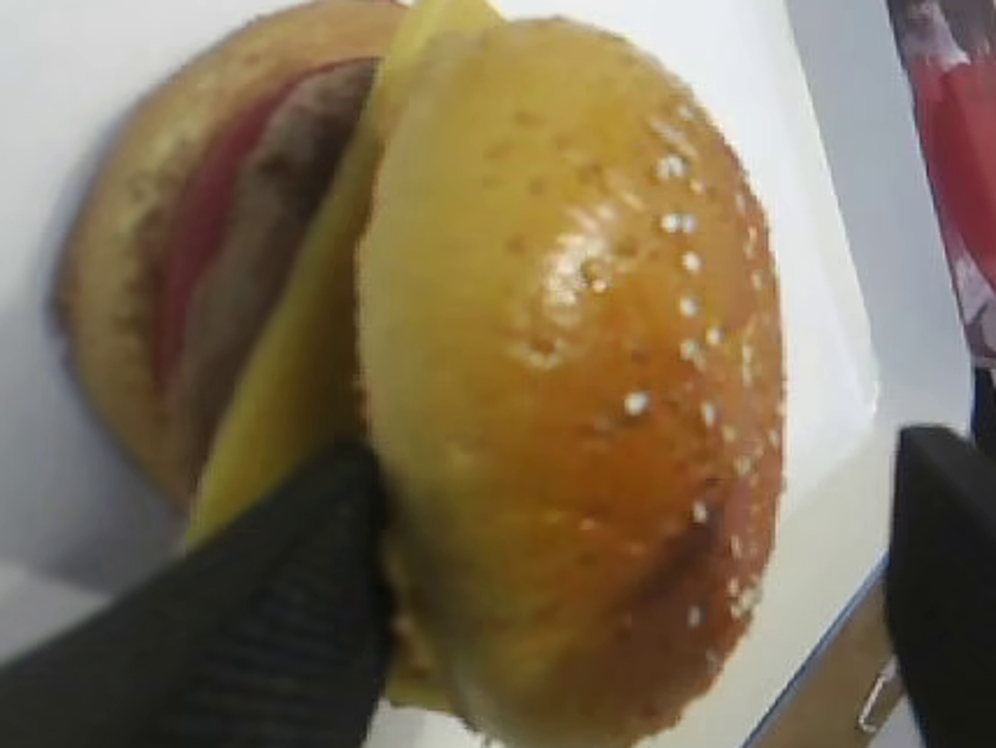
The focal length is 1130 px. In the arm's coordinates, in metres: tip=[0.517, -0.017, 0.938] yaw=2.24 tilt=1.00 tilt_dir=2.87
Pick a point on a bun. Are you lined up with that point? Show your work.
Bun: at (572, 310)
Spot straight below the gripper: (643, 553)
Error right in the picture ≈ -0.018 m
Error up in the picture ≈ 0.024 m
Picture right, in the arm's axes = (cos(yaw), sin(yaw)) = (cos(2.24), sin(2.24)) = (-0.620, 0.784)
Picture up, in the arm's axes = (-sin(yaw), cos(yaw)) = (-0.784, -0.620)
Move = error right * picture right + error up * picture up = -0.018 * (-0.620, 0.784) + 0.024 * (-0.784, -0.620) = (-0.008, -0.029) m
Goal = tip + move = (0.517, -0.017) + (-0.008, -0.029) = (0.509, -0.046) m
Length of the move = sqrt((-0.008)^2 + (-0.029)^2) = 0.030 m
Lined up (within 0.02 m)? 0.030 >= 0.02, so no
